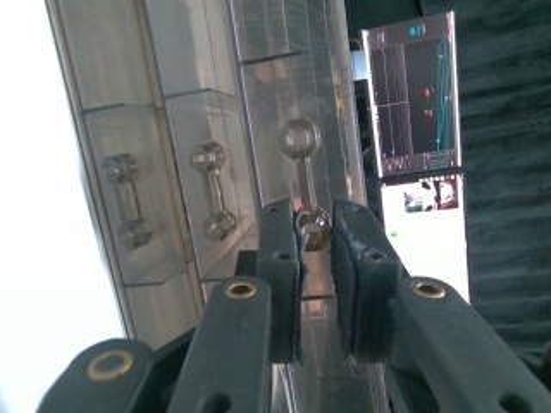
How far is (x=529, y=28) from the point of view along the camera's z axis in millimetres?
1725

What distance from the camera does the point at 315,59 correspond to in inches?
4.02

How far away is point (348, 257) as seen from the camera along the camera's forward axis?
0.270 ft

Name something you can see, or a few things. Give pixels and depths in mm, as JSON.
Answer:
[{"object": "box", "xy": [176, 129], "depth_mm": 136}]

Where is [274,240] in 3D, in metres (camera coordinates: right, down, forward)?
(0.000, 0.008, 0.086)

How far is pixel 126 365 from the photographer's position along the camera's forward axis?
0.177ft

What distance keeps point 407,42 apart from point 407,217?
2.327 ft

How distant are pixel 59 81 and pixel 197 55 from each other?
2.38 inches

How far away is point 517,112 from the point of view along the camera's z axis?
5.907ft

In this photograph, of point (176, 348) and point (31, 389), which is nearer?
point (176, 348)

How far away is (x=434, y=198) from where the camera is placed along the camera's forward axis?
1547mm

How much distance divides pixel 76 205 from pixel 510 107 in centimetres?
212.1

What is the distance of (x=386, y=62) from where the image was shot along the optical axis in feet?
4.90

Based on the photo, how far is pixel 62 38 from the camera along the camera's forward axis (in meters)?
0.14

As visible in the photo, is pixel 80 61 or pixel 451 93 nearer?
pixel 80 61

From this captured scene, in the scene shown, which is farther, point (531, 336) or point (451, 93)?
point (531, 336)

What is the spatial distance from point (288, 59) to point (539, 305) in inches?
93.43

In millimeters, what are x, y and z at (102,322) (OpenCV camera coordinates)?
(-68, 46, 148)
